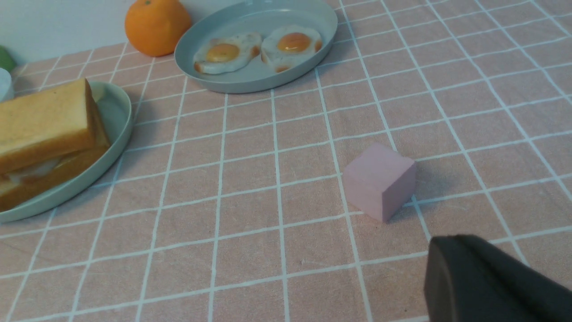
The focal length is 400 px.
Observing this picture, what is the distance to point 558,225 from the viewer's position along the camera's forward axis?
0.256 m

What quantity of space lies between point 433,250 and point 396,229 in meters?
0.185

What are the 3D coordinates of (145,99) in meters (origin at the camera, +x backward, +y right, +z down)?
(-0.455, -0.167, -0.077)

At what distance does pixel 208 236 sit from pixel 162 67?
283mm

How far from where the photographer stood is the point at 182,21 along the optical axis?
50.5 cm

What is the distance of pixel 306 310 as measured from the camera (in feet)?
0.809

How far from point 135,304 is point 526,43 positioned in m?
0.414

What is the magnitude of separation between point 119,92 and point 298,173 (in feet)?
0.780

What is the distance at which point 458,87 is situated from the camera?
36.9cm

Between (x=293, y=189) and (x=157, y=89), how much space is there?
0.792 feet

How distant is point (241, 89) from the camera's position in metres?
0.416

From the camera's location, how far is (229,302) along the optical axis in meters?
0.260

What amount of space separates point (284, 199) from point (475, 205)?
135 millimetres

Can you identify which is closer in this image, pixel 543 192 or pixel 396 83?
pixel 543 192

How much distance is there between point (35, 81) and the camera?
0.537 m

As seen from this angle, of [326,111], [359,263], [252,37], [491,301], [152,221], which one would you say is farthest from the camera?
[252,37]

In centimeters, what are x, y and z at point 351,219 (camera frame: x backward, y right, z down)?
(-28.8, 4.0, 3.6)

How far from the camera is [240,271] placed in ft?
0.901

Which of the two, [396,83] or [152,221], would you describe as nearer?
[152,221]

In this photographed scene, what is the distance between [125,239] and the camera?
314mm

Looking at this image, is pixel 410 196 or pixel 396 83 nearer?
pixel 410 196

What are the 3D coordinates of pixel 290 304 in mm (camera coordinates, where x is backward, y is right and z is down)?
(-251, -3, 84)

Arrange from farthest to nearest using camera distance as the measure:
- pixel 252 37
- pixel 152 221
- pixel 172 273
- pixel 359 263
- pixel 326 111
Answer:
pixel 252 37, pixel 326 111, pixel 152 221, pixel 172 273, pixel 359 263
